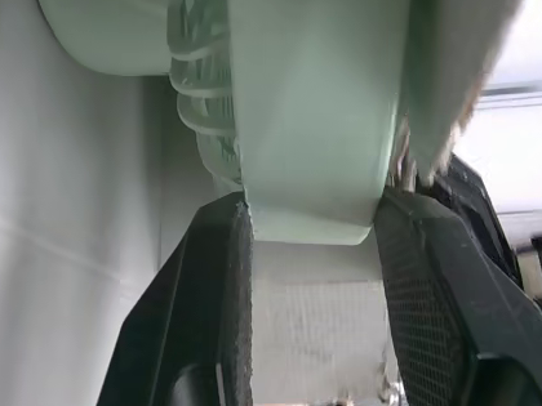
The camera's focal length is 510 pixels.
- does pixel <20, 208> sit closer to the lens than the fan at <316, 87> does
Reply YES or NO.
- NO
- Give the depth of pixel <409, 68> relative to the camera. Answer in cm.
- 6.9 cm, roughly.
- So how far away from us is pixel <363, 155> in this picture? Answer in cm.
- It's 8.0 cm away.
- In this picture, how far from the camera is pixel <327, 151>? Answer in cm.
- Somewhere near 8.0 cm.
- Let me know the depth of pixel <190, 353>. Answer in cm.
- Around 6.2 cm.
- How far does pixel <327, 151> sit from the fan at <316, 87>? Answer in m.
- They're about 0.013 m apart.
